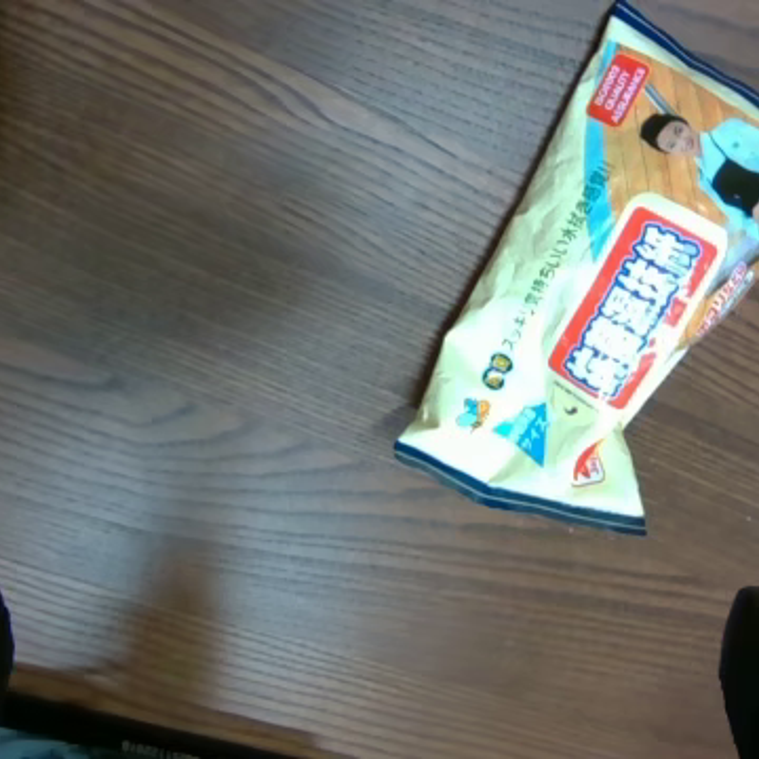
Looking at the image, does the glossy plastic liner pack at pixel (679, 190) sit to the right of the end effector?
Yes.
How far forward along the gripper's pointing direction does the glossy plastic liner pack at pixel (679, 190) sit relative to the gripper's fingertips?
Approx. 23.8 cm.
